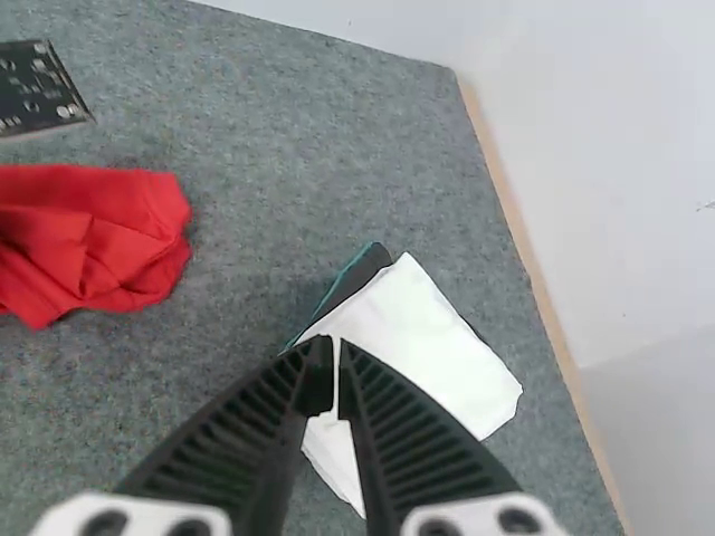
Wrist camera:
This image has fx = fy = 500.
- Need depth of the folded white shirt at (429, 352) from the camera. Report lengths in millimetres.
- 381 millimeters
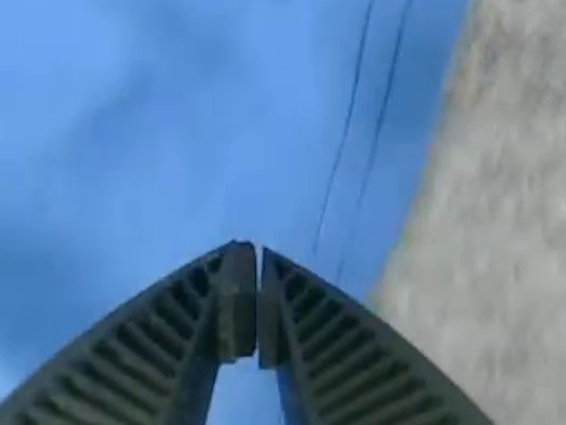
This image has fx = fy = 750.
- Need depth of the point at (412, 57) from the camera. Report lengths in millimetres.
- 163 millimeters
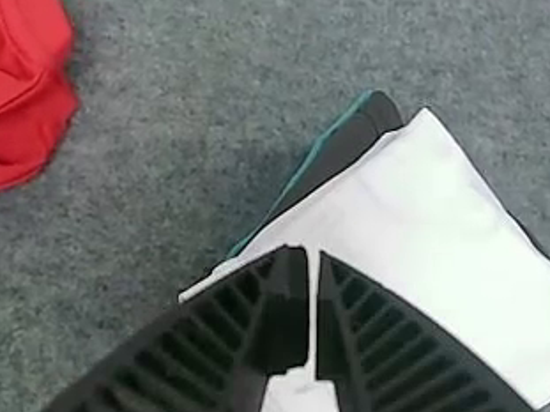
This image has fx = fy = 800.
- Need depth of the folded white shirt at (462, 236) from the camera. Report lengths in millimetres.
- 382 millimeters
